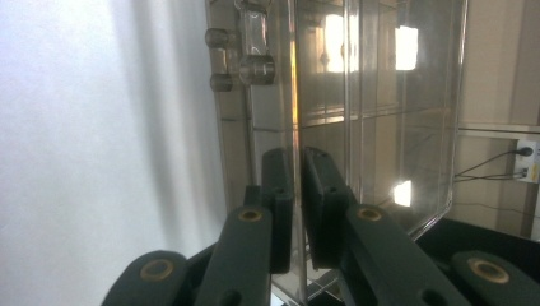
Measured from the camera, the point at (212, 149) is 7.5 in away.
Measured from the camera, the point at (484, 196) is 42.4 in away.
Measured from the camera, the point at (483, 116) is 41.6 in away.
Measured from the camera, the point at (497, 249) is 31.4 in away.
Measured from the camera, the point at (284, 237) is 3.1 in away.
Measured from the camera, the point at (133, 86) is 6.1 in away.
